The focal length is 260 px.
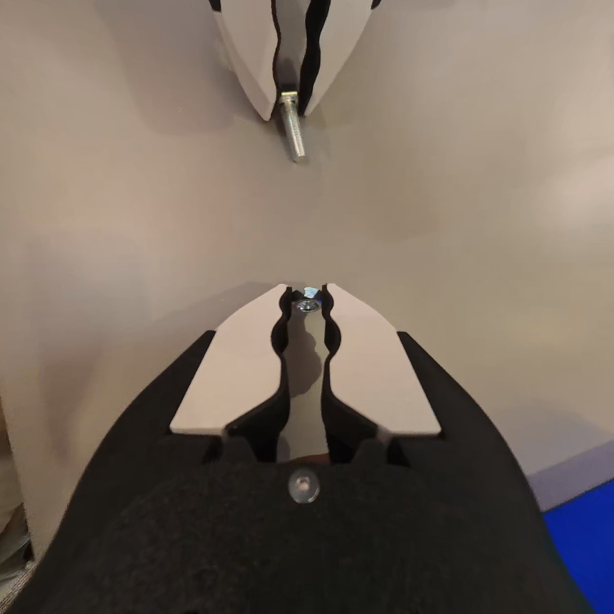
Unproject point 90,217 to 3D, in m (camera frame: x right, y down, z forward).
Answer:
(-0.116, -0.048, 0.138)

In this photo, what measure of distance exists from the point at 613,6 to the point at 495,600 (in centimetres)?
43.8

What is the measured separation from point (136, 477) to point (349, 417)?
49mm

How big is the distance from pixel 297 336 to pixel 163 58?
0.18 meters

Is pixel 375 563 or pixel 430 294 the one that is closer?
pixel 375 563

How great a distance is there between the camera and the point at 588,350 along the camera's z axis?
0.703ft

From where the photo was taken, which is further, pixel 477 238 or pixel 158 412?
pixel 477 238

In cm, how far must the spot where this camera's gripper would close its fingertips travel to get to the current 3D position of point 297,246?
3.5

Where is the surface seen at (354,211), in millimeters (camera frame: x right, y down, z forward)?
(32, -64, 172)

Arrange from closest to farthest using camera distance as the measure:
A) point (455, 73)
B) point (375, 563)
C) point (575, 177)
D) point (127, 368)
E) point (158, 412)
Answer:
point (375, 563), point (158, 412), point (127, 368), point (455, 73), point (575, 177)

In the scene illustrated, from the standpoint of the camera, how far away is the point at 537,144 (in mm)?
207

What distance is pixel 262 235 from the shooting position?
0.16 metres

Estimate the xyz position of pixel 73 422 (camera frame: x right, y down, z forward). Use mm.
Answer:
(-122, 61, 135)

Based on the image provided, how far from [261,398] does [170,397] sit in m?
0.03

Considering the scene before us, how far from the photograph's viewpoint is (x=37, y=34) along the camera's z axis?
13.4 centimetres

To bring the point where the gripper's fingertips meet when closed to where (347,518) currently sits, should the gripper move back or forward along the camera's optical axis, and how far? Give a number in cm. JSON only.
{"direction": "back", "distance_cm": 9.9}

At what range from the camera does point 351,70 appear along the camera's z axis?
0.569 feet

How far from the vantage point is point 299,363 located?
162 millimetres

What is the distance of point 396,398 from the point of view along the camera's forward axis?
7.0 cm

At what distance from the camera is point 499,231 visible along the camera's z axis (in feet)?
0.65

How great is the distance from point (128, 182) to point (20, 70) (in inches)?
2.85

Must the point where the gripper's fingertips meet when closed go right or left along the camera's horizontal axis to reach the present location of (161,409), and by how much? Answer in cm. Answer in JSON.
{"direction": "left", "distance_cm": 3.8}

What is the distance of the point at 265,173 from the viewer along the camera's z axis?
0.16 metres

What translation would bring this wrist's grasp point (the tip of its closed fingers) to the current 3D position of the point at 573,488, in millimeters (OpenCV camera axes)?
(215, 155, 64)

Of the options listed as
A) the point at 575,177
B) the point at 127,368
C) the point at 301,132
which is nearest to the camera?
the point at 127,368

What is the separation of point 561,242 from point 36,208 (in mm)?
357

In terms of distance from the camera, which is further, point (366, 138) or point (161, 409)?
point (366, 138)
